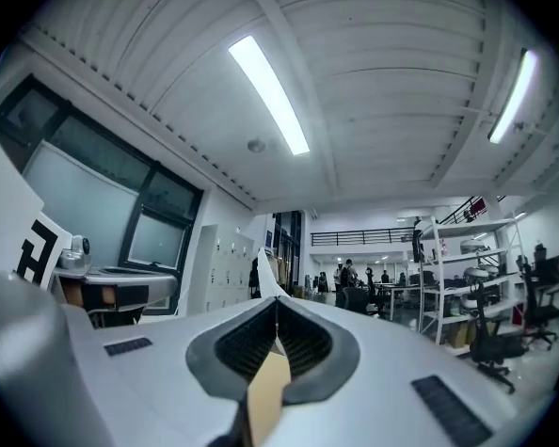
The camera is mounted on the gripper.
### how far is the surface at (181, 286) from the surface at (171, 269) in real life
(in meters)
0.29 meters

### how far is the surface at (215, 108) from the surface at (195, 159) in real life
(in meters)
0.88 meters

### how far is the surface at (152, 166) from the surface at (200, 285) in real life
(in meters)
1.86 meters

